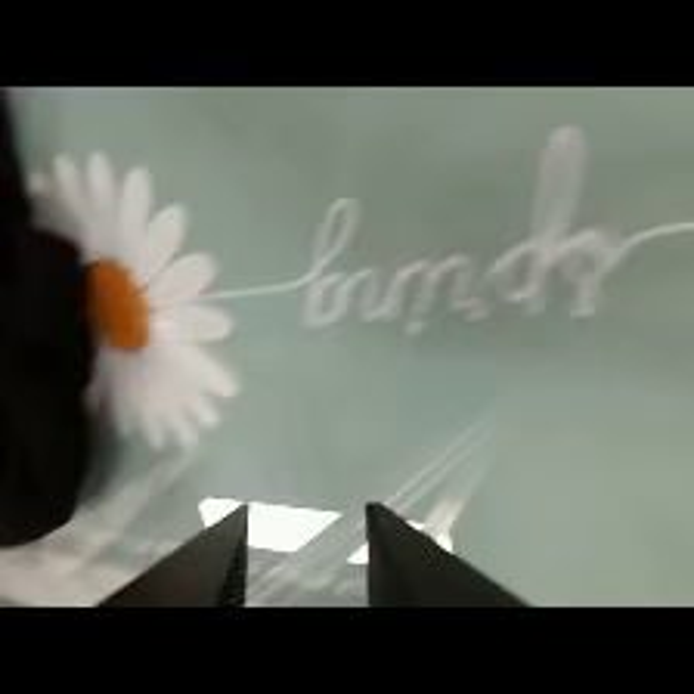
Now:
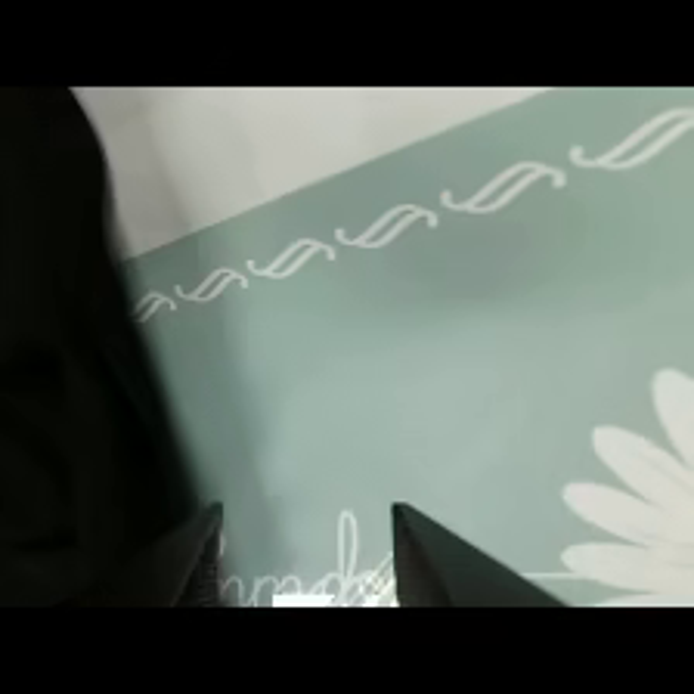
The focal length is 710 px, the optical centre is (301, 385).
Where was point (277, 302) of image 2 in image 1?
out of view
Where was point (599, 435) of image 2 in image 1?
out of view
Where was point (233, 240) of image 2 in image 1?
out of view
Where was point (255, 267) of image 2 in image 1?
out of view
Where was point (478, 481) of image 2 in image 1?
out of view
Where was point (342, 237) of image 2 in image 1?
out of view
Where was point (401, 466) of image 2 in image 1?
out of view
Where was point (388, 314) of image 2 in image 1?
out of view
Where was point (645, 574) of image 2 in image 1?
out of view
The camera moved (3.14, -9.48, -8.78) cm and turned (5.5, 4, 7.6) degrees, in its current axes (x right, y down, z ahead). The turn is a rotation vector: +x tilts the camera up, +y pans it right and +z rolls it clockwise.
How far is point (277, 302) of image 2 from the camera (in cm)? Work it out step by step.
Match in image 1: out of view, so can't triangulate
Depth by eye ≈ 25.1 cm
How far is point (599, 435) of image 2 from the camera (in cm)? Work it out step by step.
Match in image 1: out of view, so can't triangulate
Depth by eye ≈ 20.9 cm
